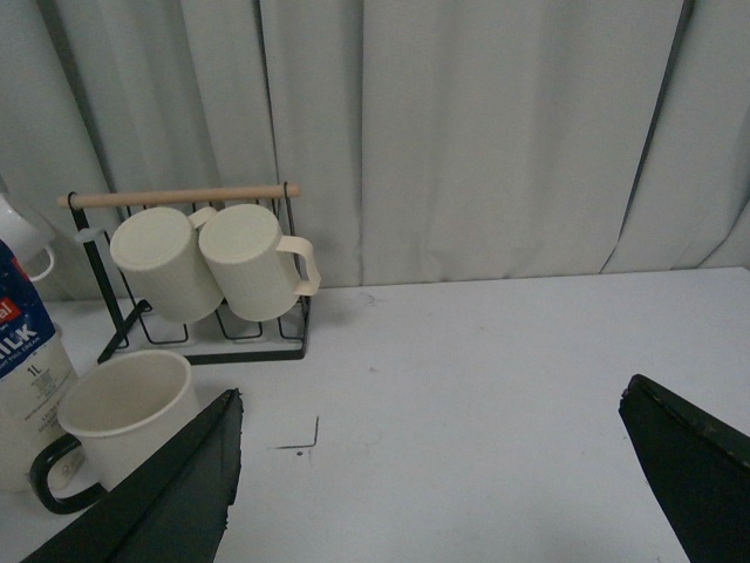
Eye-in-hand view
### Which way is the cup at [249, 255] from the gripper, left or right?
left

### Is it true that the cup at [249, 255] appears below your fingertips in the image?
no

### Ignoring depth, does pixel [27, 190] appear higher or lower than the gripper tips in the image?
higher

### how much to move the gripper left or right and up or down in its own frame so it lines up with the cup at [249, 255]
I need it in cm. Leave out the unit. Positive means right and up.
-12.2, -11.4

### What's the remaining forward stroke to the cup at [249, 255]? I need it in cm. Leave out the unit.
29.8

